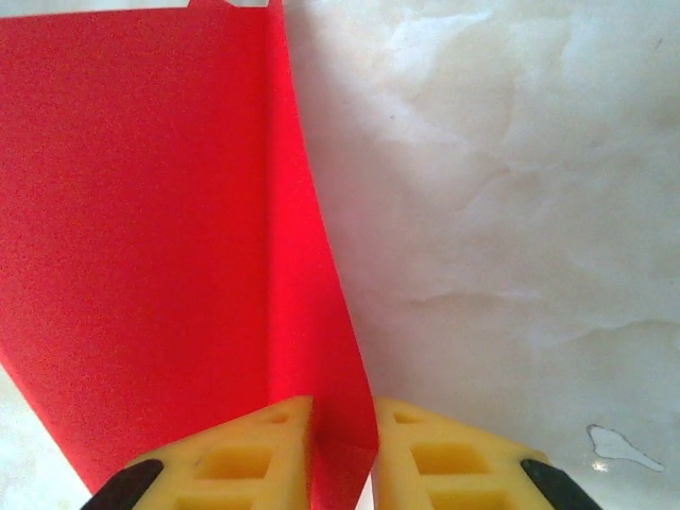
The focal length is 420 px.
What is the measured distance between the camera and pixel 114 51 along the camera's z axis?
8.7cm

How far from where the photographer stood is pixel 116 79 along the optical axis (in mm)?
88

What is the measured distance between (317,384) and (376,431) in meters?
0.020

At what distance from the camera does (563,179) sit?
0.302 ft

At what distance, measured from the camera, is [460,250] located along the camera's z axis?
0.328 ft

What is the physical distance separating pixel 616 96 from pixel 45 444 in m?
0.201

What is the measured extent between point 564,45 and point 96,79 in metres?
0.100

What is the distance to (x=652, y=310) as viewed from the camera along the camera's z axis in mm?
90

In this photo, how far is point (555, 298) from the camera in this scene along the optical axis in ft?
0.312

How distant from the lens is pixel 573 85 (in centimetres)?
9.0

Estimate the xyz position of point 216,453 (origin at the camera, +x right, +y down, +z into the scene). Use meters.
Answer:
(-0.021, 0.032, 0.069)

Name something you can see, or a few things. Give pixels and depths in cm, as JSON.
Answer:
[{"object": "folded red paper", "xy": [138, 234], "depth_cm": 9.8}]

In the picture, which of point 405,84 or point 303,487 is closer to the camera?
point 303,487

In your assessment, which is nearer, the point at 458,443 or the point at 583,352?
the point at 458,443

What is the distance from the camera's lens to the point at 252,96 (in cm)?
10.2

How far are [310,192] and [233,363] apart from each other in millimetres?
51

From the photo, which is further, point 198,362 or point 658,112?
point 198,362

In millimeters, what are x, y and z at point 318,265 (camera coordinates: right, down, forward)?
(-5, 1, 94)
